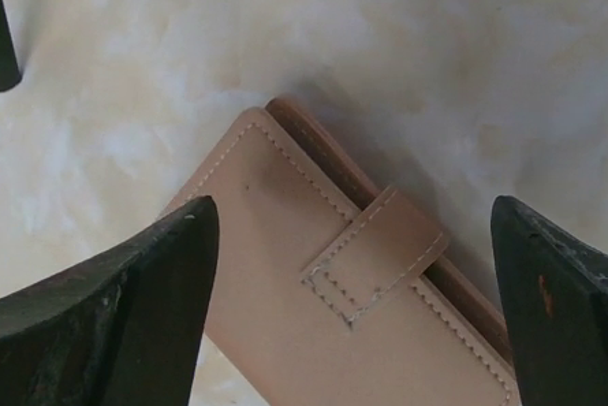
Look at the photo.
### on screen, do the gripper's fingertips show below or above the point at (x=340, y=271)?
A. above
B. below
A

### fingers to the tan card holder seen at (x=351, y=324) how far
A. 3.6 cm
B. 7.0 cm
A

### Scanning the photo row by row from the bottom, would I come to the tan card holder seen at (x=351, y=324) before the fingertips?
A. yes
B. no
A

